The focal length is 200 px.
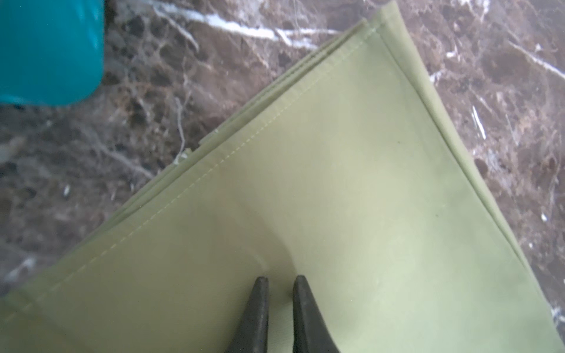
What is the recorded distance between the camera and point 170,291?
0.088m

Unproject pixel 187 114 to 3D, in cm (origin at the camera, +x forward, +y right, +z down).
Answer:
(9.8, -4.6, -2.9)

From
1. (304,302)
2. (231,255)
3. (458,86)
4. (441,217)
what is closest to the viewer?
(304,302)

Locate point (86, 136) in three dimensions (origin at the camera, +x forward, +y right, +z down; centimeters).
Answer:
(8.6, -8.4, -1.6)

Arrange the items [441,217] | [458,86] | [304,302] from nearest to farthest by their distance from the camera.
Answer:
[304,302] → [441,217] → [458,86]

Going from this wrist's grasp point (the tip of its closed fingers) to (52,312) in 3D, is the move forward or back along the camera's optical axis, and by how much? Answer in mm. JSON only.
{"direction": "back", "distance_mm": 17}

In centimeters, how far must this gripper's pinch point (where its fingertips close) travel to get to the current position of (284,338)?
2.5

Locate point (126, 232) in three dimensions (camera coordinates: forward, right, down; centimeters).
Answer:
(8.6, -6.7, 2.3)

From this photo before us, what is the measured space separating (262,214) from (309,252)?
31 millimetres

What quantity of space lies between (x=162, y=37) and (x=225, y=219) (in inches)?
3.54

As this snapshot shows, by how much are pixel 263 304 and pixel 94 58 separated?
111 millimetres

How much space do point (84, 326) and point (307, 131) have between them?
0.127 metres

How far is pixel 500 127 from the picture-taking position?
167mm

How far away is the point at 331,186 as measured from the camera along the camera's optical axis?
0.108 meters

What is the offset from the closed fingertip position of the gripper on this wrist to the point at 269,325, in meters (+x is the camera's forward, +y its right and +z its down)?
(0.003, -0.005, 0.018)

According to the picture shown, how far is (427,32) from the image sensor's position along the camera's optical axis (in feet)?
0.495

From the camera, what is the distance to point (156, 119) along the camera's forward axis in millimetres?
94

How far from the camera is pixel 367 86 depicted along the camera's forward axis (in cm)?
12.3

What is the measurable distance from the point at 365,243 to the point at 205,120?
0.344ft

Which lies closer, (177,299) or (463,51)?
(177,299)

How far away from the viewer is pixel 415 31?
5.79 inches

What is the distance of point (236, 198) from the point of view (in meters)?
0.099

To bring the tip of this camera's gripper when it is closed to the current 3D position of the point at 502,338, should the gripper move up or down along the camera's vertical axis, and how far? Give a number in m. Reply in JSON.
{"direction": "down", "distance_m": 0.049}

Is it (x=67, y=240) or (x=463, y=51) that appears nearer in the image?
(x=67, y=240)

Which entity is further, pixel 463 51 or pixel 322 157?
pixel 463 51

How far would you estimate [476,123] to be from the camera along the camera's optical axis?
159 millimetres

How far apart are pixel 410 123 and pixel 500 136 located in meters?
0.106
